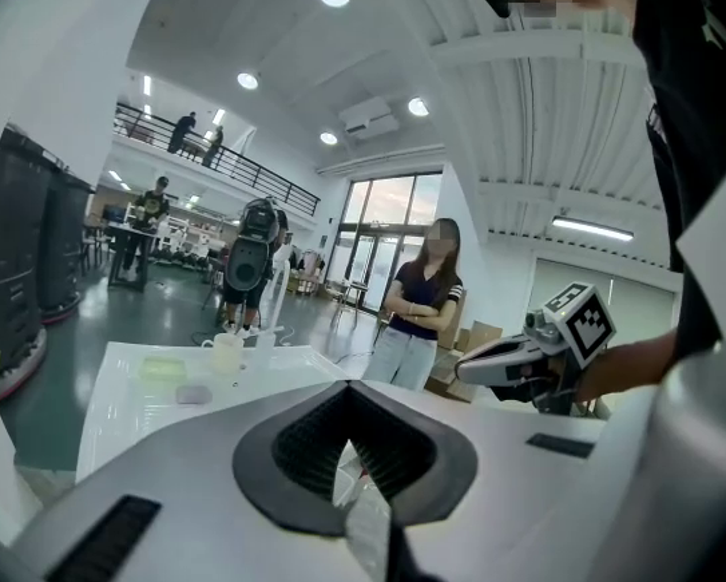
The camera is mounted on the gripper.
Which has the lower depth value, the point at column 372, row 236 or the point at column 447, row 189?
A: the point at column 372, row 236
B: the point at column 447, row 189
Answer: B
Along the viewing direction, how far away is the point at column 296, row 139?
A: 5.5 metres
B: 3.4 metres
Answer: A
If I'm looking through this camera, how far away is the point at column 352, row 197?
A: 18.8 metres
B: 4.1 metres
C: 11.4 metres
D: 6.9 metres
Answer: D
